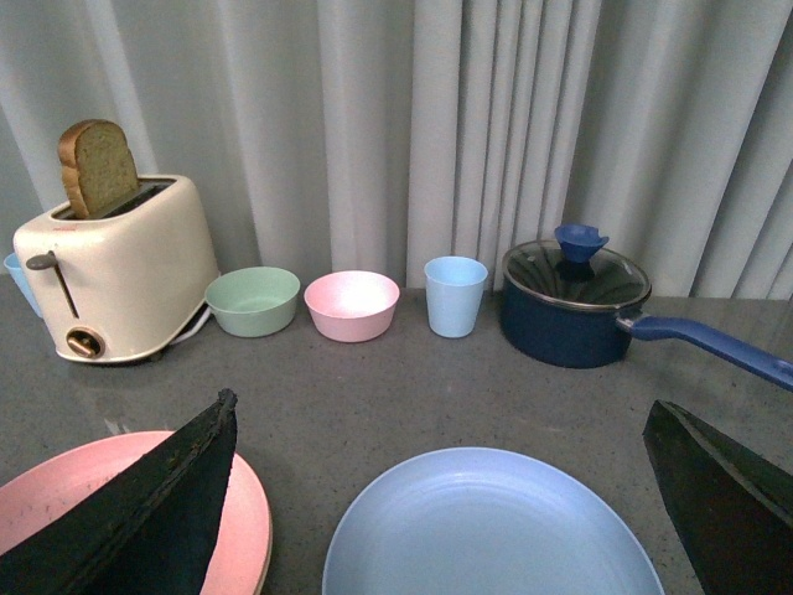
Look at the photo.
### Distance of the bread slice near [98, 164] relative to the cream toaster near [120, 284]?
5.8 in.

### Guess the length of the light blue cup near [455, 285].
4.0 in.

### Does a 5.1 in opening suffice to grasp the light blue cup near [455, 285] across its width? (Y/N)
Y.

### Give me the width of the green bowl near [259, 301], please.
4.4 in.

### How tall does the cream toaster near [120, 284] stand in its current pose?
6.2 in.

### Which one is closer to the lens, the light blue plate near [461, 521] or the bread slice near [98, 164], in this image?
The light blue plate.

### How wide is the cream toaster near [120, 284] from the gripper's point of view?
8.2 in.

